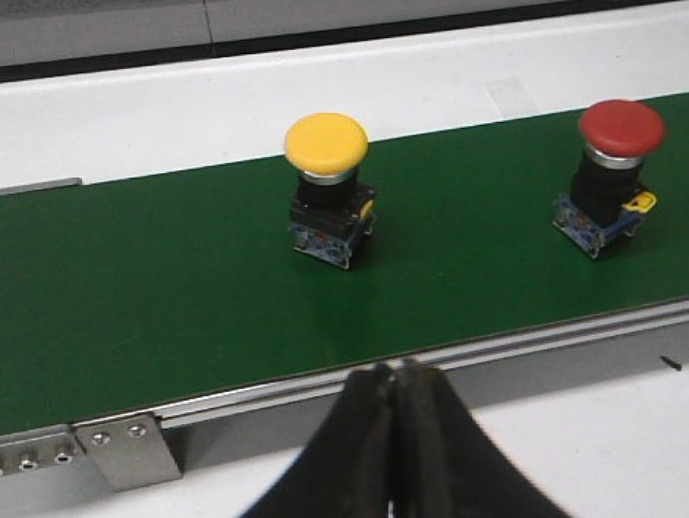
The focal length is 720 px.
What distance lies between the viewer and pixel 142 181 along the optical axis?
1.373 feet

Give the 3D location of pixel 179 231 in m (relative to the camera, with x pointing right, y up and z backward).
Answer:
(-0.088, 0.015, -0.394)

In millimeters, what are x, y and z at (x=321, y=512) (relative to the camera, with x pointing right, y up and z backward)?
(-2, -26, -75)

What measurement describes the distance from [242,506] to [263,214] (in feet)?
0.499

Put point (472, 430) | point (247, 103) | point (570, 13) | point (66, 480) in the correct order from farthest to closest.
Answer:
1. point (570, 13)
2. point (247, 103)
3. point (66, 480)
4. point (472, 430)

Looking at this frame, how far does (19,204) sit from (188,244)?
10.0 centimetres

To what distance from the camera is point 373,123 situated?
1.802 ft

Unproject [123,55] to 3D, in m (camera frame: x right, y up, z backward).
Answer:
(-0.177, 0.164, -0.594)

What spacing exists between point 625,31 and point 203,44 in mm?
360

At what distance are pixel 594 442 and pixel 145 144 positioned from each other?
370 millimetres

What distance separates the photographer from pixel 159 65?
59.8 cm

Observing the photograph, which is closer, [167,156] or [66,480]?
[66,480]

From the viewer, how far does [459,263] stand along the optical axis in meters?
0.372

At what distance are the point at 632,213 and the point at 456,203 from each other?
0.312ft

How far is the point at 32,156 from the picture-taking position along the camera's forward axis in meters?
0.536

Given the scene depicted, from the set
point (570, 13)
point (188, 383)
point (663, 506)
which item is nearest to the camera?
point (188, 383)

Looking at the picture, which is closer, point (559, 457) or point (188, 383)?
point (188, 383)

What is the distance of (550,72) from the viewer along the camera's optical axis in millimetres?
580

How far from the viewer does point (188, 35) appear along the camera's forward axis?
23.13 inches

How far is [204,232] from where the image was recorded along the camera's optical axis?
39.3cm

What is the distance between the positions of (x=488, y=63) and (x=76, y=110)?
32.8 cm

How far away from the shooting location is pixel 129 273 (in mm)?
378
